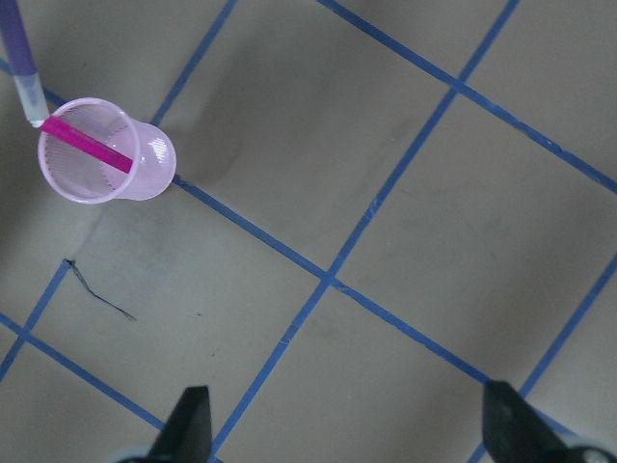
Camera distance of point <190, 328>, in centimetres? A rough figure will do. 49 cm
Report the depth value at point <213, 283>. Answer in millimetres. 482 mm
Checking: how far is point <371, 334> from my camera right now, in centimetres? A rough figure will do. 48 cm
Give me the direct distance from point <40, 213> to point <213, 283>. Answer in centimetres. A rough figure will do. 20 cm
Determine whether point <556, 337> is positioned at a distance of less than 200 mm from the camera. no
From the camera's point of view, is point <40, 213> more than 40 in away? no
